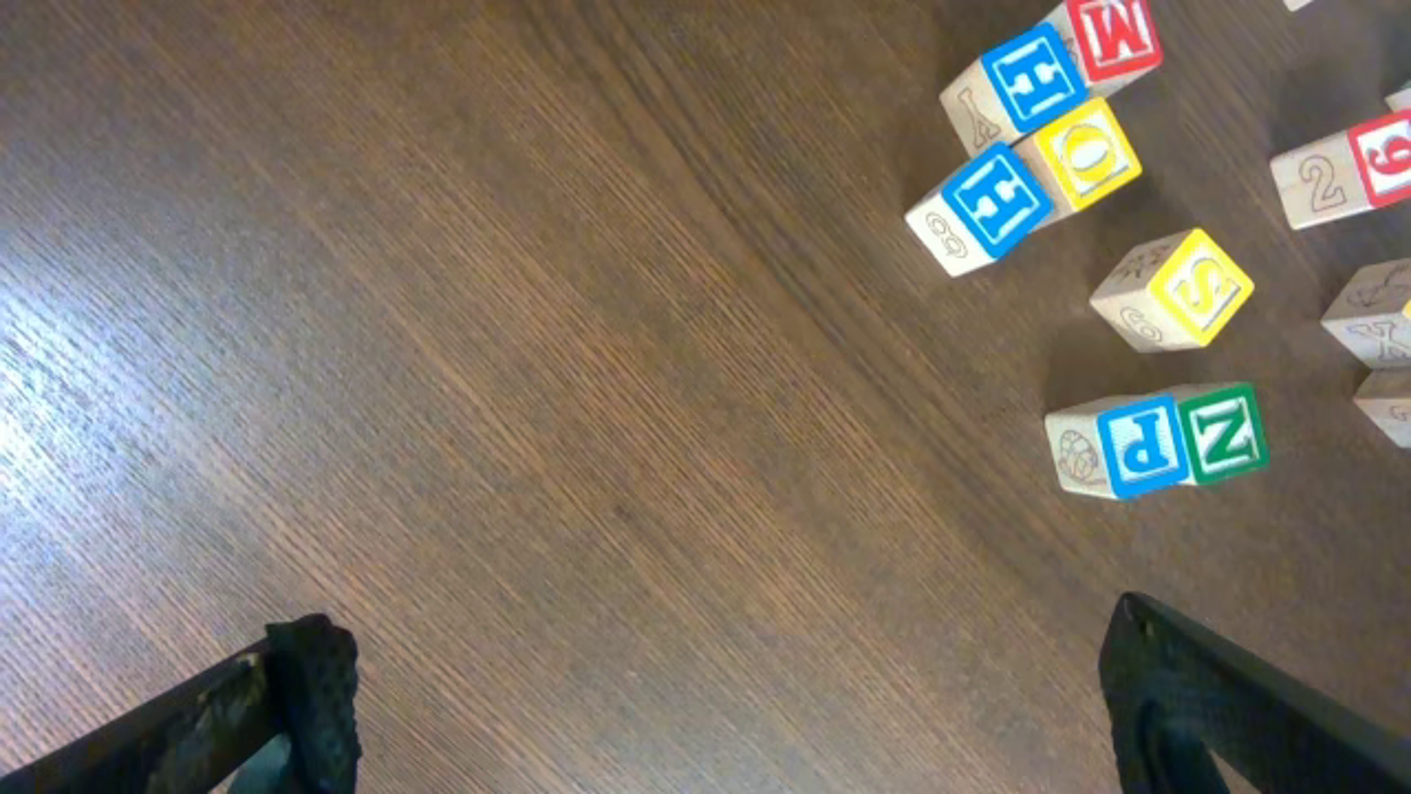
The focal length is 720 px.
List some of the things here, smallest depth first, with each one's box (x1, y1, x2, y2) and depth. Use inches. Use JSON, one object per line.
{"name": "wooden letter block", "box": [906, 143, 1054, 276], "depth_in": 9.3}
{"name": "wooden letter block", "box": [1045, 395, 1191, 501], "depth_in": 9.5}
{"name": "wooden letter block", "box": [941, 22, 1087, 157], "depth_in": 9.5}
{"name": "wooden letter block", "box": [1014, 97, 1142, 223], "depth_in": 9.5}
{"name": "wooden letter block", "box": [1091, 229, 1254, 353], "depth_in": 9.6}
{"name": "wooden letter block", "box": [1168, 384, 1270, 485], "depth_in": 9.6}
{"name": "wooden letter block", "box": [1270, 110, 1411, 229], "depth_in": 10.0}

